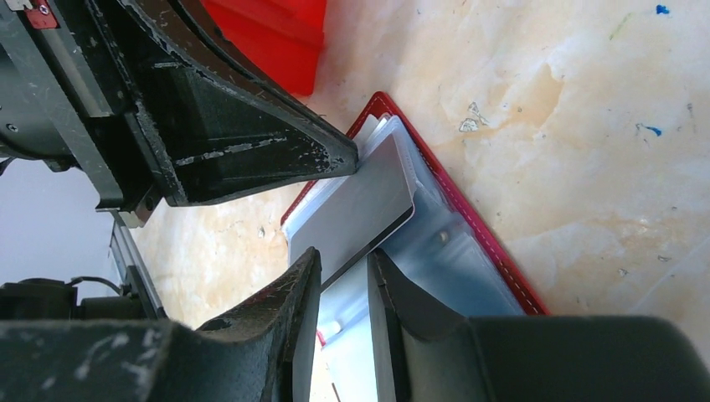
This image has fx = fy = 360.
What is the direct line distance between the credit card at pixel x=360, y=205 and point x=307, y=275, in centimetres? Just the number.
6.3
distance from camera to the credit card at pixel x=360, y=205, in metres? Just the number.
0.167
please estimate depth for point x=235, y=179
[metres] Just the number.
0.171
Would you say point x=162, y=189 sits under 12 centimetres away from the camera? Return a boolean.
false
